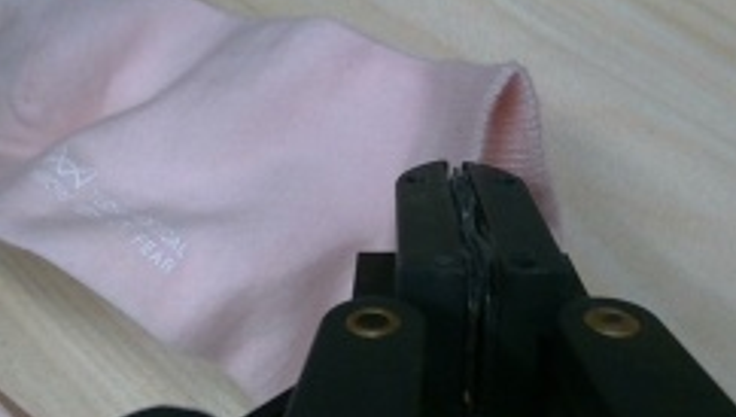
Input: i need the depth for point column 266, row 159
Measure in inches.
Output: 5
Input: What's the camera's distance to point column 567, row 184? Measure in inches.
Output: 6
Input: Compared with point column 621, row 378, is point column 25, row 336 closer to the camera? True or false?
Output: False
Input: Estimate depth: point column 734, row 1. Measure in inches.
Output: 6
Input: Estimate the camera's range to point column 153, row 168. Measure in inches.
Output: 6
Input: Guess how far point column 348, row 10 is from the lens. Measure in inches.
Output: 7
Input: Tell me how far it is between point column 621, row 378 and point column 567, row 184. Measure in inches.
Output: 4
